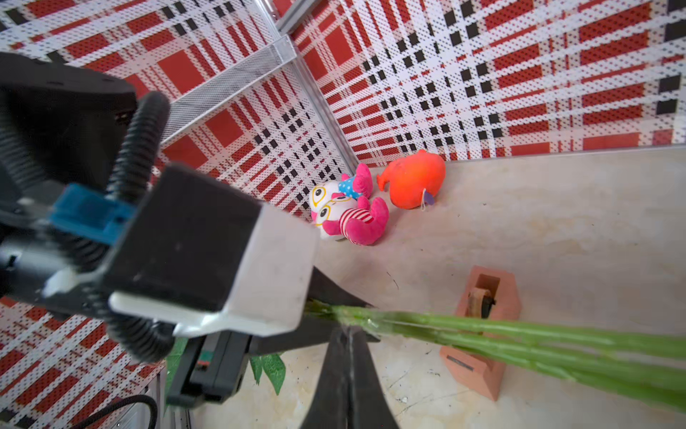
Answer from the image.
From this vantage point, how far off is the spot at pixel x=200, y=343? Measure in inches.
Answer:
4.6 in
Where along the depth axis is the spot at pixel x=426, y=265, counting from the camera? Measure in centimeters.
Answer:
41.8 cm
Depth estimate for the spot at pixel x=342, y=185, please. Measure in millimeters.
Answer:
680 mm
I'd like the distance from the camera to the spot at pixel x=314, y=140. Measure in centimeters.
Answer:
82.3 cm
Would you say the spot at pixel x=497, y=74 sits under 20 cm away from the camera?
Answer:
nope
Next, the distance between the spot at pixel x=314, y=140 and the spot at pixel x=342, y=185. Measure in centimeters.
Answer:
23.3 cm
